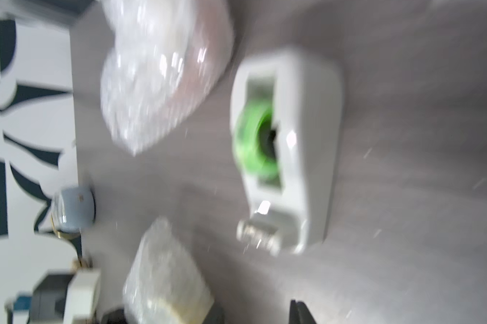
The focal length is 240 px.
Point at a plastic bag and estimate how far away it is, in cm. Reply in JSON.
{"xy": [164, 3], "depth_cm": 16.5}
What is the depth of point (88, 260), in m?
0.574
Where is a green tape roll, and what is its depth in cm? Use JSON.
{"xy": [254, 152], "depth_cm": 14.1}
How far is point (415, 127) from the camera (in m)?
0.133
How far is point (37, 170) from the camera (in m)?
0.576
